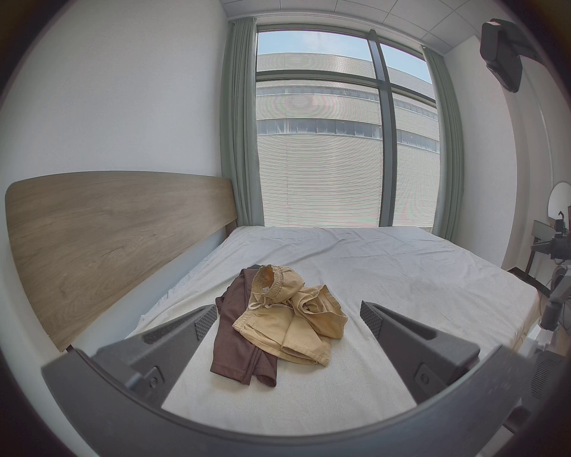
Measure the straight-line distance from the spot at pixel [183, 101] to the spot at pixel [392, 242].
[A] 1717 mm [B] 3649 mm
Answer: [A]
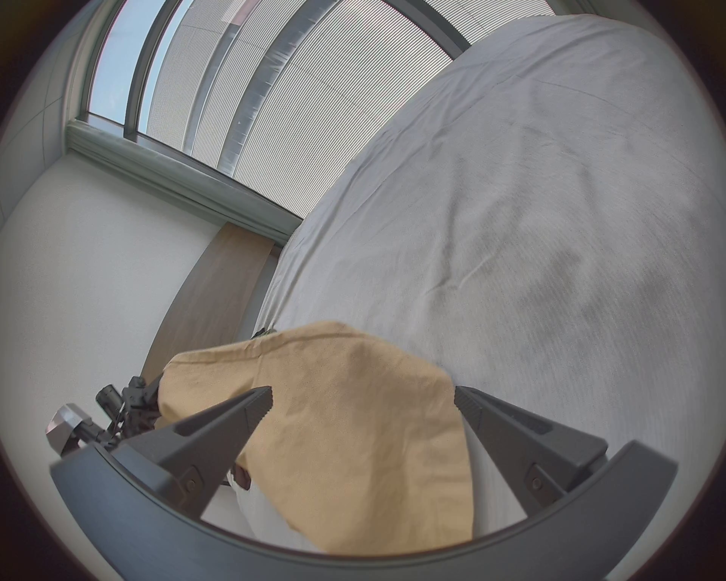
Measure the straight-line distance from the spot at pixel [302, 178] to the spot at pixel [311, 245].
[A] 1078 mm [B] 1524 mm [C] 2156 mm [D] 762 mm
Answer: [D]
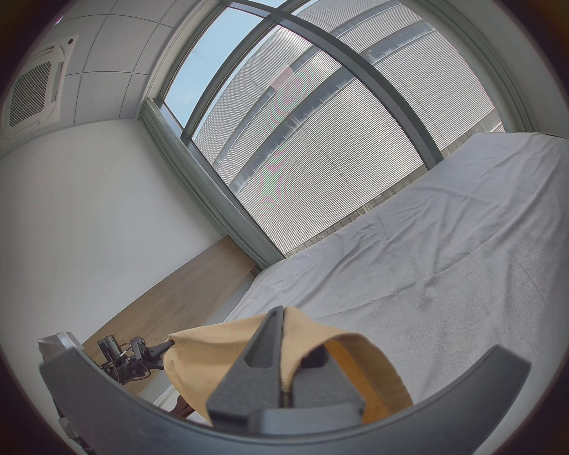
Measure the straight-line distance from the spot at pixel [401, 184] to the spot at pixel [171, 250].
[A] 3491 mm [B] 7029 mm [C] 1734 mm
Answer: [C]
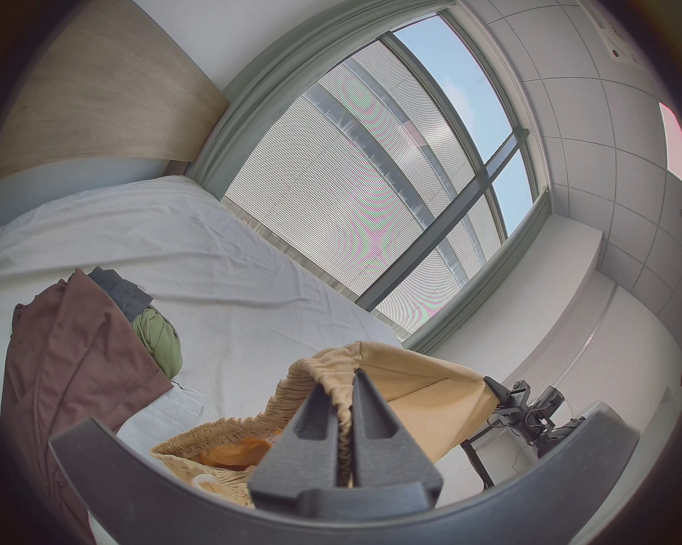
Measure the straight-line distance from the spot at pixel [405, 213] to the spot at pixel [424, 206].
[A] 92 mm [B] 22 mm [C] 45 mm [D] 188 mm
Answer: [D]
